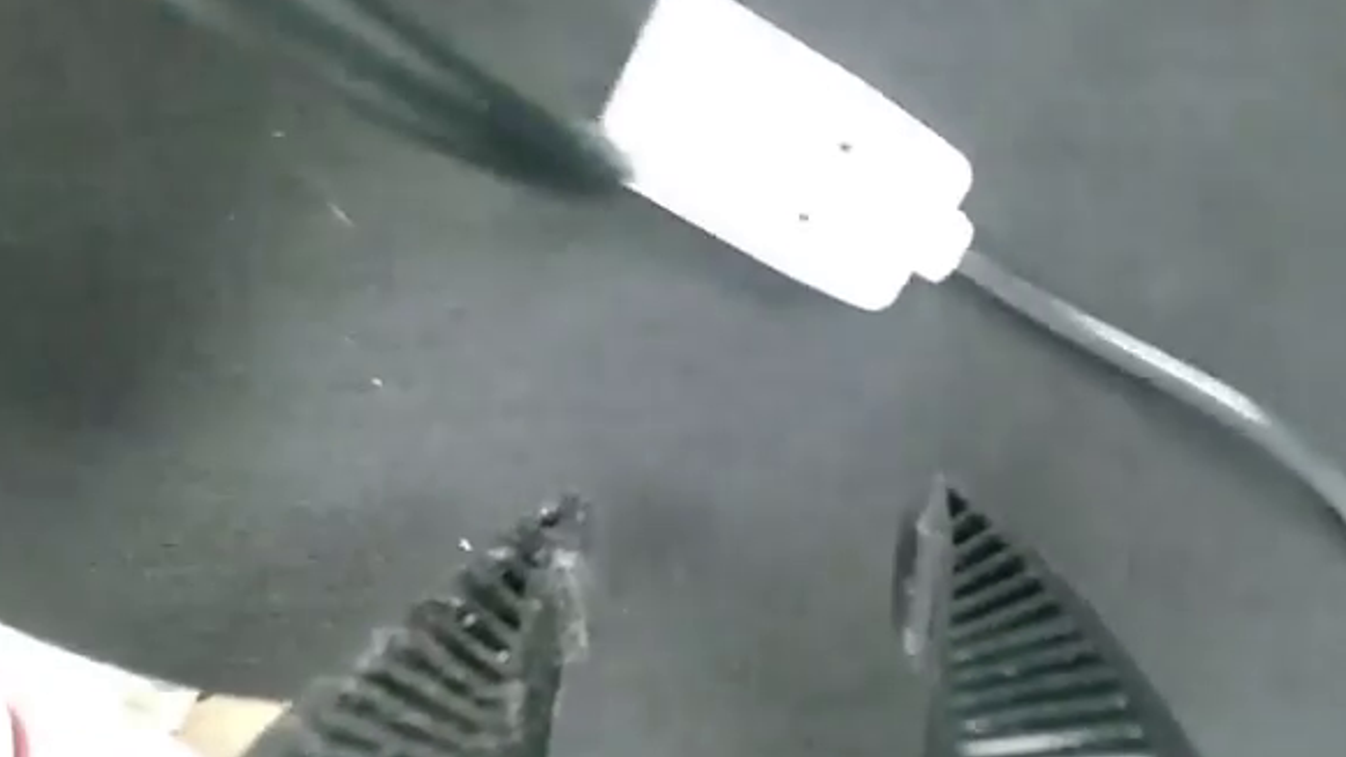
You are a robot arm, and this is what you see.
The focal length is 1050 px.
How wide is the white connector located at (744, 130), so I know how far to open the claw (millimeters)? I'd estimate 32mm.
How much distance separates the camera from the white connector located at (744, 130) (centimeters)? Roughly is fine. Its depth is about 16cm.
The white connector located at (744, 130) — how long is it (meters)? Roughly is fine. I make the white connector located at (744, 130) about 0.06m.
